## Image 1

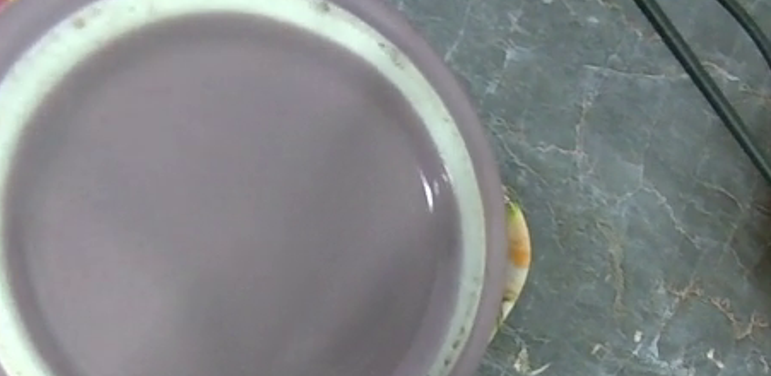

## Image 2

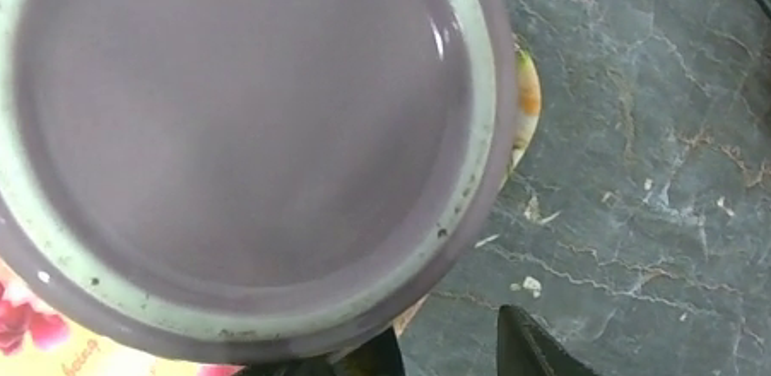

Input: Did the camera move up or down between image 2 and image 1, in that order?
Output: Up.
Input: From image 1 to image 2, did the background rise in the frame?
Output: Yes.
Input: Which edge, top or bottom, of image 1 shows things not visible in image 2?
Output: Top.
